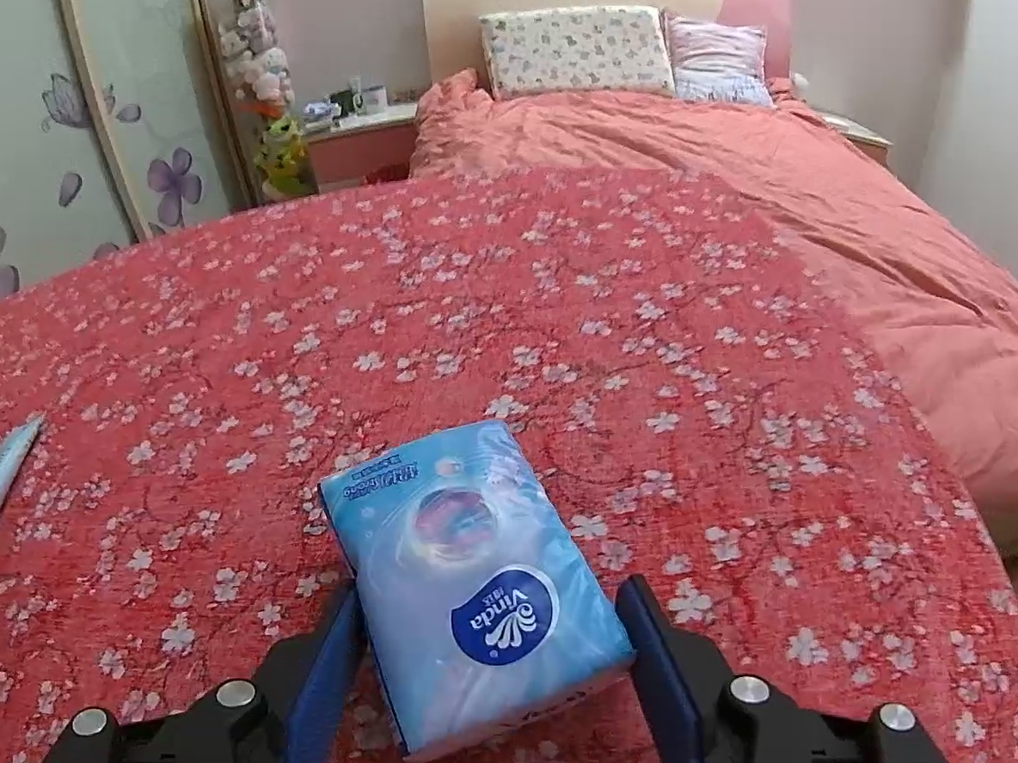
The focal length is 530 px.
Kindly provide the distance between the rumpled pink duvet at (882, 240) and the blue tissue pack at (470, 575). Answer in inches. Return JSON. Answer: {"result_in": 44.7}
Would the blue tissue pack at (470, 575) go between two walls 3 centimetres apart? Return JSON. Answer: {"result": false}
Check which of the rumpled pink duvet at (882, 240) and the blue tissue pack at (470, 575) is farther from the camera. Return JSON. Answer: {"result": "rumpled pink duvet"}
